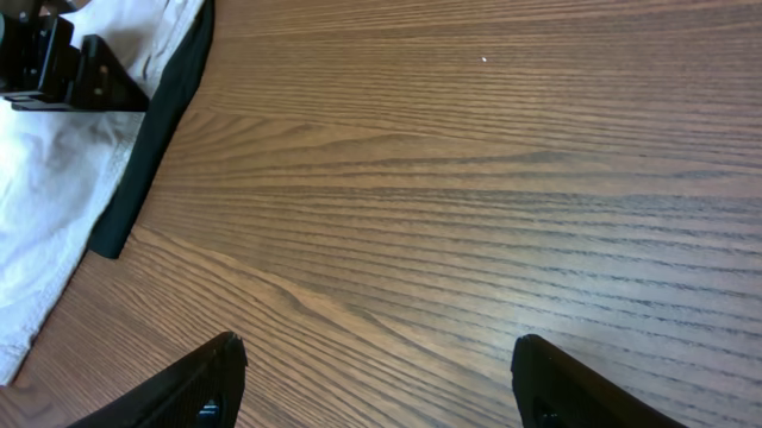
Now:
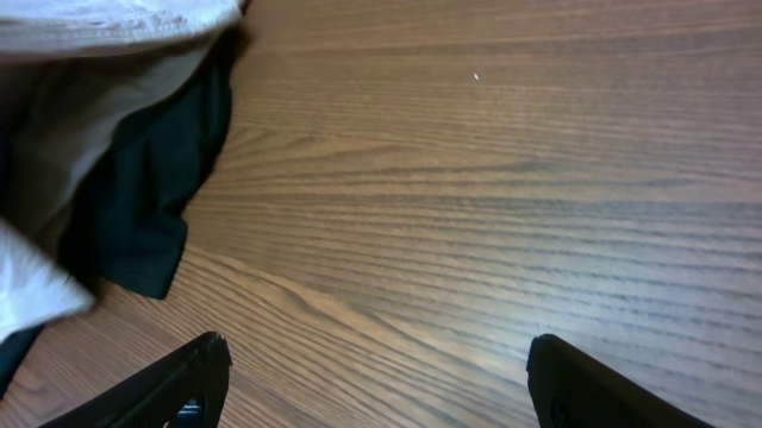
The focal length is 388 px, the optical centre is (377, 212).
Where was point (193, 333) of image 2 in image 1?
[183, 332]
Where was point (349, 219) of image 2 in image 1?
[346, 213]
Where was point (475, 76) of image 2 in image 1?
[483, 59]
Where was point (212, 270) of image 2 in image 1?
[203, 266]
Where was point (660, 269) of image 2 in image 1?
[689, 271]
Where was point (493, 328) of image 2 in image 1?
[501, 334]
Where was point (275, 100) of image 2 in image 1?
[270, 86]
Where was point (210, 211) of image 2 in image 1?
[201, 203]
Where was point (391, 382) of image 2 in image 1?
[389, 390]
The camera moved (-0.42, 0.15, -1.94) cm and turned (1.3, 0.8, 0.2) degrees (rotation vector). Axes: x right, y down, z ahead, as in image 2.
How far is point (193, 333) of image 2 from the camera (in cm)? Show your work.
Same point in image 1: (183, 332)
Lens distortion: small
With the camera's turn undone = (183, 332) rotated by (-1.3, -0.8, -0.2) degrees = (175, 343)
Shift in x = 175 − 193 = -18 px
Pixels from centre = 175 − 377 = -202 px
Depth = (focal length × move right − pixels from centre × move ahead) / shift = (388 × (-0.42) − (-202) × (-1.94)) / (-18) = (-162.96 − 391.88) / (-18) = -554.84 / (-18) = 30.8 cm
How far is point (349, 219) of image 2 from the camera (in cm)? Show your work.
Same point in image 1: (346, 213)
Lens distortion: small
With the camera's turn undone = (346, 213) rotated by (-1.3, -0.8, -0.2) degrees = (341, 222)
Shift in x = 341 − 349 = -8 px, too small to triangulate
Depth ≈ 28.4 cm
